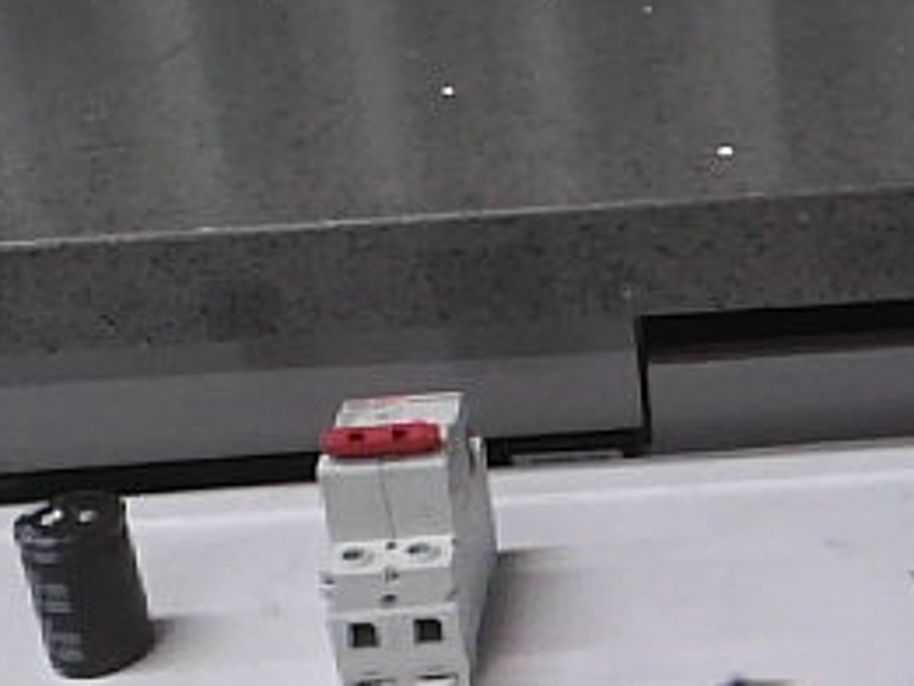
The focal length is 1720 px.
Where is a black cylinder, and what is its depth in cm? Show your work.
Position in the image: (71, 540)
Edge pixels: (63, 494), (106, 675)
Size in the image = sqrt((106 - 63)^2 + (675 - 494)^2) = 186 px
Physical size: about 5.3 cm
Distance = focal length * physical size / size in the image = 1720 * 5.3 / 186 = 49.0 cm
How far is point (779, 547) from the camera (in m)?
0.536
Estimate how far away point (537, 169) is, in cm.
59.0
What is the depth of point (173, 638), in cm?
51.5
